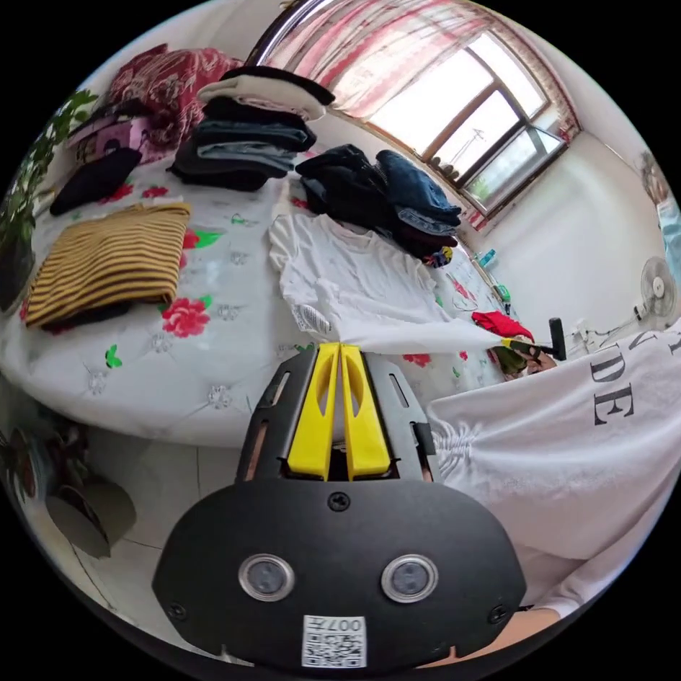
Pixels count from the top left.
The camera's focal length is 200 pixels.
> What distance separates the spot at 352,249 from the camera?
648 millimetres
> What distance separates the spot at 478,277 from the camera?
1676 millimetres
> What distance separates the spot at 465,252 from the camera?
1931 millimetres
